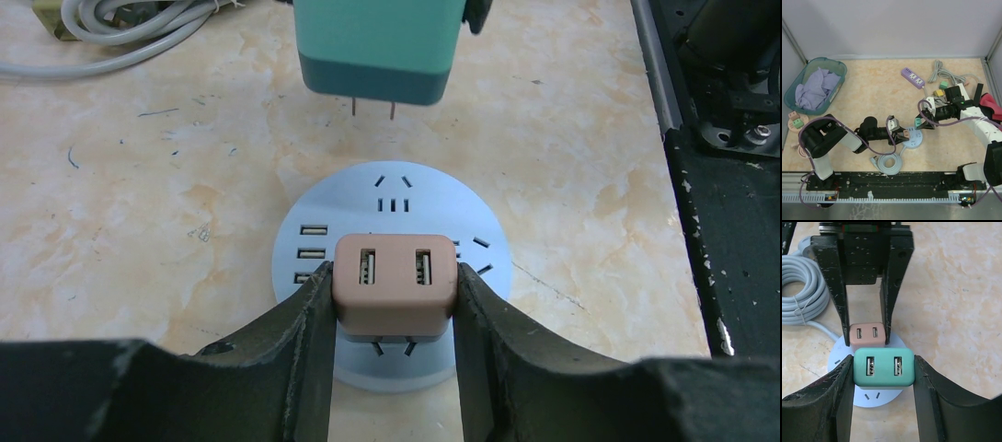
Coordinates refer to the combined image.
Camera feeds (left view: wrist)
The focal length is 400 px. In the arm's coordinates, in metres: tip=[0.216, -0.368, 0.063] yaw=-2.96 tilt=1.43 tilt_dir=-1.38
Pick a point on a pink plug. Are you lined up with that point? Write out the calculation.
Pink plug: pixel (396, 280)
Where the gripper would land, going straight down: (396, 272)
Error right in the picture ≈ 0.001 m
Error up in the picture ≈ -0.013 m
Picture right, in the arm's axes = (cos(yaw), sin(yaw)) = (cos(-2.96), sin(-2.96)) = (-0.984, -0.181)
Picture up, in the arm's axes = (-sin(yaw), cos(yaw)) = (0.181, -0.984)
Move = error right × picture right + error up × picture up = 0.001 × (-0.984, -0.181) + (-0.013) × (0.181, -0.984) = (-0.003, 0.013) m
New position = tip + move = (0.216, -0.368) + (-0.003, 0.013) = (0.213, -0.355) m
Length of the move = √((-0.003)² + 0.013²) = 0.013 m
Lined up (within 0.02 m)? 0.013 < 0.02, so yes
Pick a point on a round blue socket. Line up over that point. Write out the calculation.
Round blue socket: pixel (396, 197)
Where the gripper would land, going straight down: (396, 272)
Error right in the picture ≈ -0.001 m
Error up in the picture ≈ 0.050 m
Picture right, in the arm's axes = (cos(yaw), sin(yaw)) = (cos(-2.96), sin(-2.96)) = (-0.984, -0.181)
Picture up, in the arm's axes = (-sin(yaw), cos(yaw)) = (0.181, -0.984)
Move = error right × picture right + error up × picture up = -0.001 × (-0.984, -0.181) + 0.050 × (0.181, -0.984) = (0.010, -0.049) m
New position = tip + move = (0.216, -0.368) + (0.010, -0.049) = (0.226, -0.417) m
Length of the move = √(0.010² + (-0.049)²) = 0.050 m
Already lined up (within 0.02 m)? 0.050 ≥ 0.02, so no
